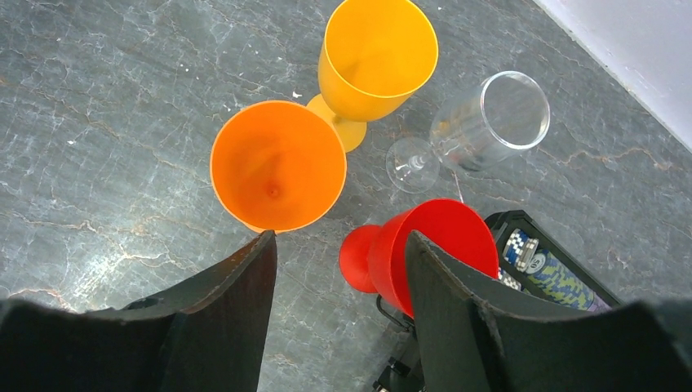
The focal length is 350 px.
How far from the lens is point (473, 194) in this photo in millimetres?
434

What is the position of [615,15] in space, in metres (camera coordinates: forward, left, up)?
(0.481, -0.373, 0.249)

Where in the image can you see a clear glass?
[490, 122]

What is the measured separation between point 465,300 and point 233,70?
0.38 metres

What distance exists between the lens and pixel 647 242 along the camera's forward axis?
49.0cm

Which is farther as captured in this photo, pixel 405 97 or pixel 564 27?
pixel 564 27

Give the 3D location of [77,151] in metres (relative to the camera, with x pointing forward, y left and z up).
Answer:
(0.339, 0.259, 0.044)

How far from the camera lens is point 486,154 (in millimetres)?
262

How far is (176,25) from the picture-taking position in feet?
1.24

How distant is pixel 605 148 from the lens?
0.50 m

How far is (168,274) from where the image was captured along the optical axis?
34.2 centimetres

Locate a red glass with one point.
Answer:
(455, 233)

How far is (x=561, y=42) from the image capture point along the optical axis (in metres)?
0.50

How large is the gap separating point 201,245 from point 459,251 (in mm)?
247

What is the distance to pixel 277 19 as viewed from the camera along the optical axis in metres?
0.41

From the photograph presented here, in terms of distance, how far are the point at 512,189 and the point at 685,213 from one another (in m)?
0.30

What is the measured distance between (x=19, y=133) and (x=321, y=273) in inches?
12.56

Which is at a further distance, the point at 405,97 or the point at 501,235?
the point at 501,235

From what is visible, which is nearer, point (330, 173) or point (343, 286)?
point (330, 173)
